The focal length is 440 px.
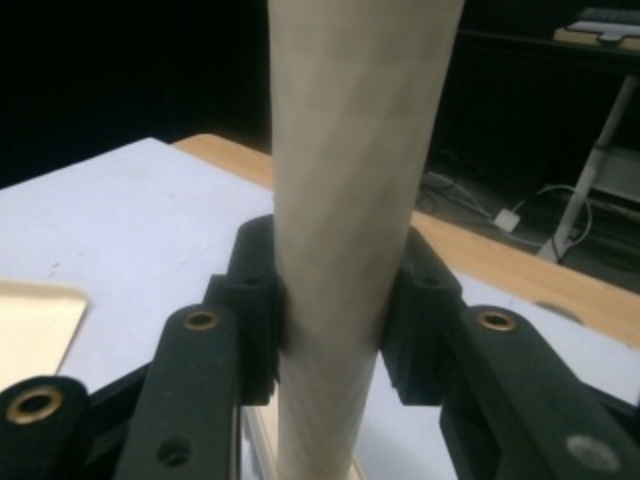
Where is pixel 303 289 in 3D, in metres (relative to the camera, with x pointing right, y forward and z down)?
(-0.003, 0.079, 0.009)

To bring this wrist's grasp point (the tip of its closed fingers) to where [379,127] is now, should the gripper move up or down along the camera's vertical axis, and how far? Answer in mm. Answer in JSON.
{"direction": "up", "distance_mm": 22}

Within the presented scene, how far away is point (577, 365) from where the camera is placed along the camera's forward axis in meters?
0.309

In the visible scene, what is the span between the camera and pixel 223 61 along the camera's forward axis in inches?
58.66

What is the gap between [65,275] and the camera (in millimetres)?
363

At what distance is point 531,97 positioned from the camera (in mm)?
1537

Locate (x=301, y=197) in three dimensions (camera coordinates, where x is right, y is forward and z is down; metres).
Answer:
(-0.003, 0.069, -0.007)

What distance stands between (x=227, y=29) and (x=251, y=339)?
5.188 ft

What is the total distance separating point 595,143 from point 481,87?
1.523 feet

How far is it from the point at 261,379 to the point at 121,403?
0.082 feet

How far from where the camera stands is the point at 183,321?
0.070 m

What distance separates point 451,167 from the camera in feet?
6.331

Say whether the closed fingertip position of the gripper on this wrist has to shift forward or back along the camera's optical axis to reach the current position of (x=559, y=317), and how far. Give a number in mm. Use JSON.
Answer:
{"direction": "forward", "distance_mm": 234}

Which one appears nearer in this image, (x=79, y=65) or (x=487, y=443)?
(x=487, y=443)

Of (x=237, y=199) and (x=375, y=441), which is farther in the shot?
(x=237, y=199)

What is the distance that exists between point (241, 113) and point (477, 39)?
2.901 feet

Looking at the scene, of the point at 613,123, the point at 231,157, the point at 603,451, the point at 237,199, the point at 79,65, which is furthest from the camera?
the point at 613,123

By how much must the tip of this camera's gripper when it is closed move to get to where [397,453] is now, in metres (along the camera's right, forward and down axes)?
(0.043, 0.138, 0.115)

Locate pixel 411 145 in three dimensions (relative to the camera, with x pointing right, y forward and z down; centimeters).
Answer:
(1.3, 6.5, -1.4)

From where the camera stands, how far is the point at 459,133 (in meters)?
1.844

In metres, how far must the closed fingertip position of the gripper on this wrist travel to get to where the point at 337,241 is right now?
0.042

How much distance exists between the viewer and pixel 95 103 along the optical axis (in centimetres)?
111.4

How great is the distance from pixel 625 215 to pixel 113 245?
1.743 metres

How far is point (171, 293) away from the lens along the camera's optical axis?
352mm

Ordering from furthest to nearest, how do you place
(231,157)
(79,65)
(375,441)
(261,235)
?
(79,65)
(231,157)
(375,441)
(261,235)

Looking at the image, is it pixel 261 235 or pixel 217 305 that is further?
pixel 261 235

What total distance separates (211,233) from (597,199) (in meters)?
1.540
